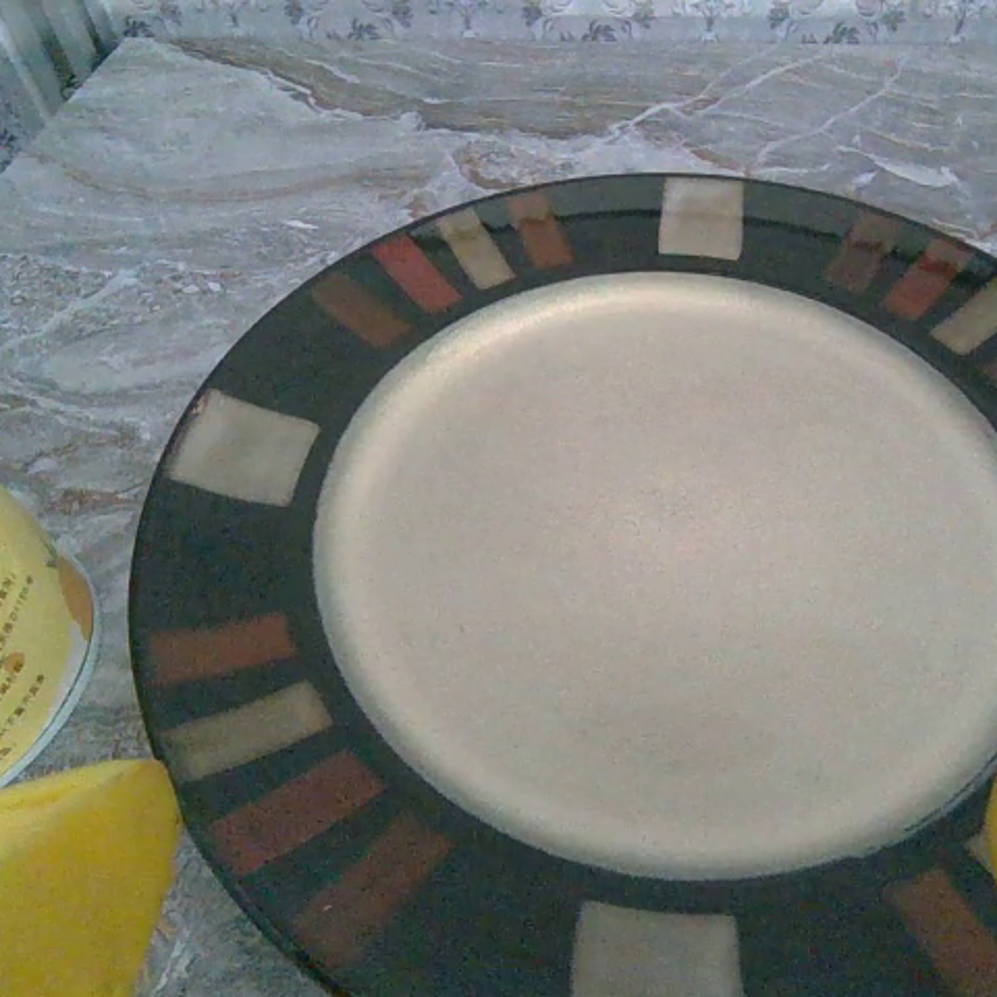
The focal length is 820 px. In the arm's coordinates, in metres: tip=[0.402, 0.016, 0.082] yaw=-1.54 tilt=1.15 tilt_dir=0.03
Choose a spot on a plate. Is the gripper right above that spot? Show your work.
Plate: at (626, 559)
Where the gripper would land: (583, 910)
Offset right in the picture ≈ 0.010 m
Offset up in the picture ≈ 0.074 m
Picture right, in the arm's axes = (cos(yaw), sin(yaw)) = (cos(-1.54), sin(-1.54)) = (0.031, -1.000)
Picture up, in the arm's axes = (-sin(yaw), cos(yaw)) = (1.000, 0.031)
Move = offset right × picture right + offset up × picture up = 0.010 × (0.031, -1.000) + 0.074 × (1.000, 0.031) = (0.074, -0.008) m
New position = tip + move = (0.402, 0.016) + (0.074, -0.008) = (0.476, 0.008) m
Distance to move = √(0.074² + (-0.008)²) = 0.074 m
Lined up (within 0.02 m)? 0.074 ≥ 0.02, so no
